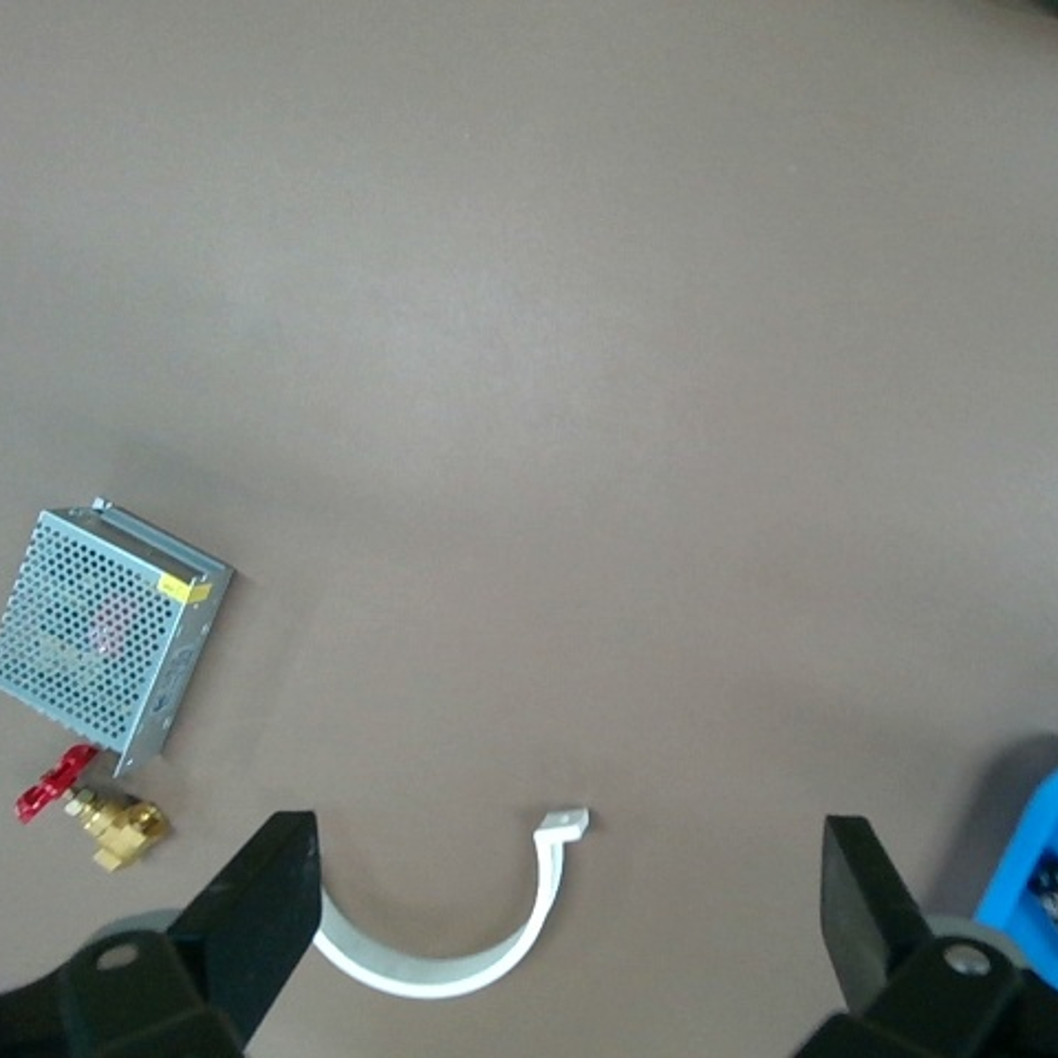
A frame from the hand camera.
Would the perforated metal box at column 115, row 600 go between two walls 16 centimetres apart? yes
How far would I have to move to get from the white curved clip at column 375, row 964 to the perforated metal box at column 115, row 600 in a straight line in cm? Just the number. 25.7
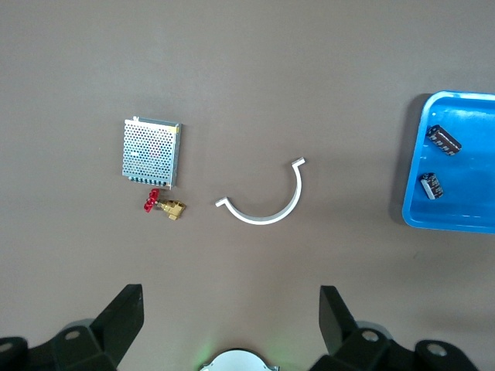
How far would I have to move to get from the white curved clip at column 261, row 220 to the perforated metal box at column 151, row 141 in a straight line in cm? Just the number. 26.7
